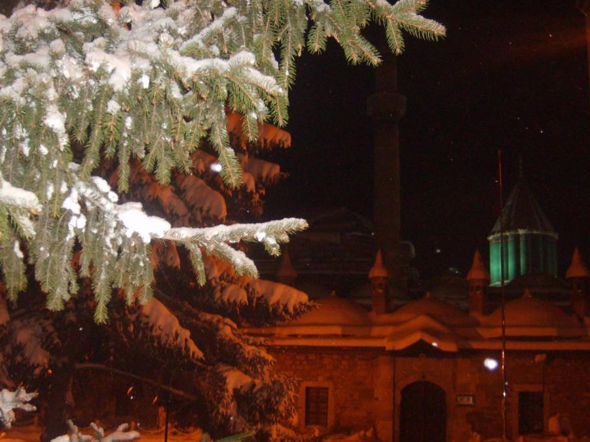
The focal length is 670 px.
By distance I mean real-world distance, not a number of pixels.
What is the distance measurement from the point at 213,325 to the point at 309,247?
20.9 m

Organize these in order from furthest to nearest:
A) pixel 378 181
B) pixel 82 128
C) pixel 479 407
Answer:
pixel 378 181, pixel 479 407, pixel 82 128

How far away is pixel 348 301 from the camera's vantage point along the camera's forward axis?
20969 millimetres

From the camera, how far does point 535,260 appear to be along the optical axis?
3844 centimetres

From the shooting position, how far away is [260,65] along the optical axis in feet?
7.73

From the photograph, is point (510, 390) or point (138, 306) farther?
point (510, 390)

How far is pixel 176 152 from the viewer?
2.47m

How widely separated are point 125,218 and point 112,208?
0.24 feet

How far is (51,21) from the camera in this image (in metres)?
2.31

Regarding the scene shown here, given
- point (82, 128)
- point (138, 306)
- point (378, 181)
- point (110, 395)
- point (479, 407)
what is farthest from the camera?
point (378, 181)

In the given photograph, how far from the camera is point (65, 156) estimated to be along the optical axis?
2.20m

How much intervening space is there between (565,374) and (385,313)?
538 cm

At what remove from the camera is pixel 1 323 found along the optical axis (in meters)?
6.99

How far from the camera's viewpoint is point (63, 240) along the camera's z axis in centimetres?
230

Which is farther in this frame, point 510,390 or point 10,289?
point 510,390

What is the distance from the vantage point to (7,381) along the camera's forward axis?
22.6 ft

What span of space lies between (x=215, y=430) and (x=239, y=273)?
6.34m

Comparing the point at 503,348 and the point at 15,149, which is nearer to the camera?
the point at 15,149

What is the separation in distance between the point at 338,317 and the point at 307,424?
10.5 ft

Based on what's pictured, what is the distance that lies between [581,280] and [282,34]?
20.5 meters

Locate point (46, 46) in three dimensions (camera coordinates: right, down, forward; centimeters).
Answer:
(-85, -59, 226)

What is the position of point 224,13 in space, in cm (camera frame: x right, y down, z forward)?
(-24, -72, 232)

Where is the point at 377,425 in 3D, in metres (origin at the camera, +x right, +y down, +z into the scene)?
(2.30, 5.73, 18.65)
